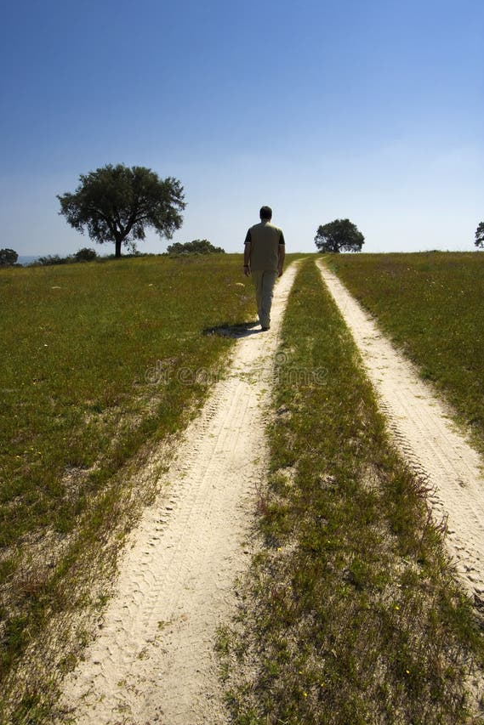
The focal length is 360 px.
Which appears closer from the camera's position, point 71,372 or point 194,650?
point 194,650

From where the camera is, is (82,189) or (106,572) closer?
(106,572)

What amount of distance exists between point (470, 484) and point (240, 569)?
345 centimetres

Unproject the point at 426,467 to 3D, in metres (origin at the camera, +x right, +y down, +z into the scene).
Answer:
(2.75, 1.56, 5.36)

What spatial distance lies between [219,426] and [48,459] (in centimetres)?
280

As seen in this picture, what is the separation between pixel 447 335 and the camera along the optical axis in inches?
446

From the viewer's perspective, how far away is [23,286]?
84.7 ft

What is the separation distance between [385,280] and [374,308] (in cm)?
803

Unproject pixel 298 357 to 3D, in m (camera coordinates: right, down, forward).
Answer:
(1.51, -0.13, 9.55)

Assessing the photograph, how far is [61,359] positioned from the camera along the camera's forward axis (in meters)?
10.0

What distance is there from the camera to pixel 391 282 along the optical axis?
2175cm

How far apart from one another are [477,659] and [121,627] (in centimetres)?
303

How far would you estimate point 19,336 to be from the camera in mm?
12949

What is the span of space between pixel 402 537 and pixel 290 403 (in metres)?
3.43

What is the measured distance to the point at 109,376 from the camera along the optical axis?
8.83 metres

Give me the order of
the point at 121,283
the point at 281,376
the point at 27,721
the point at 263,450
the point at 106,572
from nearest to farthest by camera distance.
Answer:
the point at 27,721
the point at 106,572
the point at 263,450
the point at 281,376
the point at 121,283

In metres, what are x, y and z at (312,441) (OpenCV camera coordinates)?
(1.15, 1.28, 5.85)

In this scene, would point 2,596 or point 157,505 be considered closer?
point 2,596

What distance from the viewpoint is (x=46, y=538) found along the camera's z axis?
418cm

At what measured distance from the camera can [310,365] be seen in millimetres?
8958

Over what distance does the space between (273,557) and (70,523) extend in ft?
8.08

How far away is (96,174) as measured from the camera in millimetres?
50094

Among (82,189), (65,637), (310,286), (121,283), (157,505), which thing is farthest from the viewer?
(82,189)
